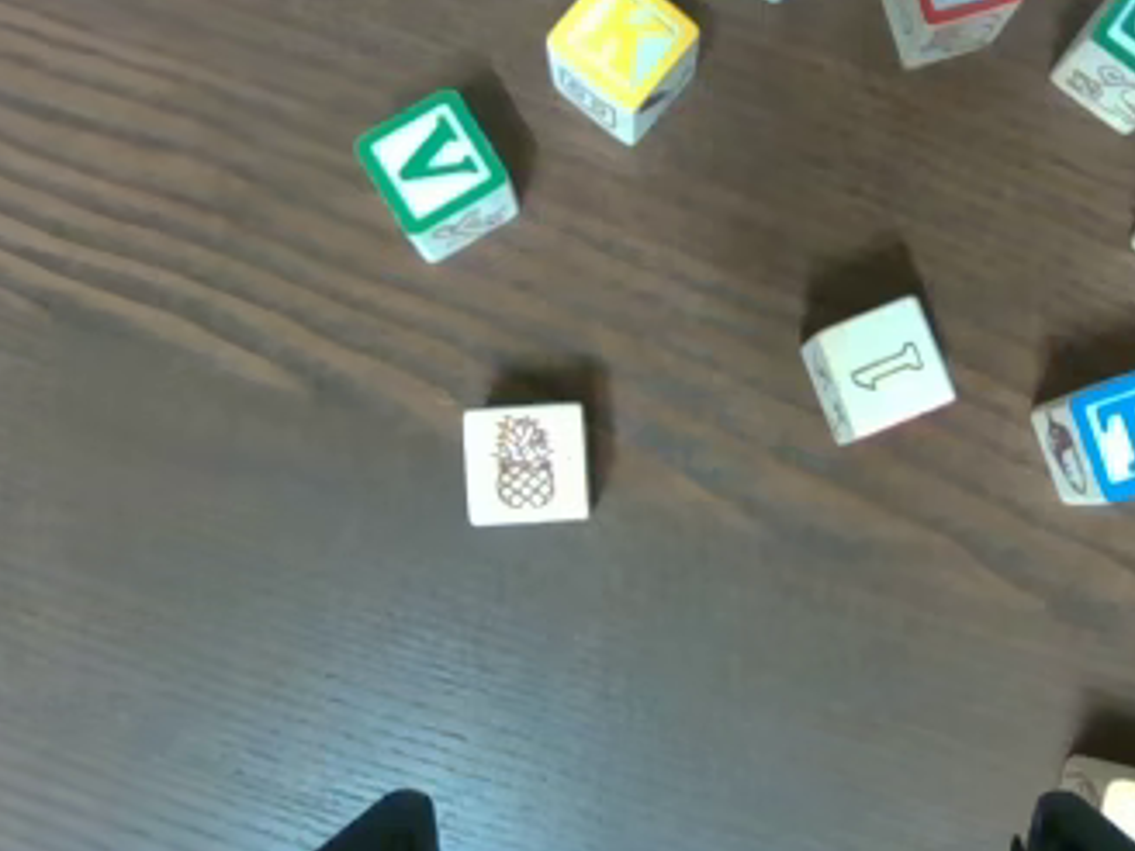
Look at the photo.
1. If the arm picks up objects in order from the left of the image to the right, which does it grab first, the yellow-topped cube @ (624, 39) or the plain-topped cube @ (870, 358)?
the yellow-topped cube
2. Viewing this image upside down (turned, not mirrored), which side of the yellow-topped cube @ (624, 39) is the plain-topped cube @ (870, 358) on, left or right?
left
